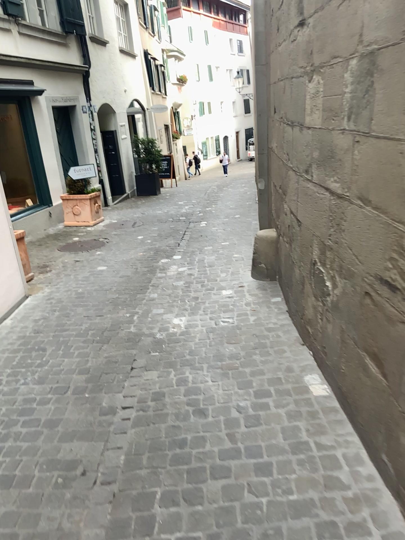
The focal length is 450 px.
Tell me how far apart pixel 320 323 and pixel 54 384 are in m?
1.69

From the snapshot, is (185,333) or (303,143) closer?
(303,143)

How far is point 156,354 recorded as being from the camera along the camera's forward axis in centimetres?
313

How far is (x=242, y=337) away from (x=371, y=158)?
1771mm

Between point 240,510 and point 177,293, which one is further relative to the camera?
point 177,293

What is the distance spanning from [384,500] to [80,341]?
2327 mm

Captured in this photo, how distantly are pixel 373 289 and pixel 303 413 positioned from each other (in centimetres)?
84

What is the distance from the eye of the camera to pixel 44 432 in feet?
7.87

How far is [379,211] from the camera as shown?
1.74 m

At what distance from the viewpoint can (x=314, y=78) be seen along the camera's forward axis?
2469 mm

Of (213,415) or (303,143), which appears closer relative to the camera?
(213,415)

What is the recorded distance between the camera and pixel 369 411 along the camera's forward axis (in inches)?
74.3

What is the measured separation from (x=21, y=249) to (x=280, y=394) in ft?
10.1

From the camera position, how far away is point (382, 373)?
1.81 m

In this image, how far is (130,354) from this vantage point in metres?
3.16

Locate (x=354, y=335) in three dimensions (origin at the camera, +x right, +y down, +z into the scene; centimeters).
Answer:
(70, 33, 205)

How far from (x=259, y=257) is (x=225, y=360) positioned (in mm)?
1703

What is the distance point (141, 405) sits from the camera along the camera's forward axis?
8.42ft

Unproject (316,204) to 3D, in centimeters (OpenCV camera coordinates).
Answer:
(66, -34, 258)

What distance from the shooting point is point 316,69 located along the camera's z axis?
2426mm

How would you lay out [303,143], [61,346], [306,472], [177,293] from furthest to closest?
[177,293] → [61,346] → [303,143] → [306,472]

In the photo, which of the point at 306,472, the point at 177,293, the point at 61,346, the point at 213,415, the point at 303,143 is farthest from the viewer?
the point at 177,293

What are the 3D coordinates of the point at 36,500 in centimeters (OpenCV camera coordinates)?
(-72, 103, 196)
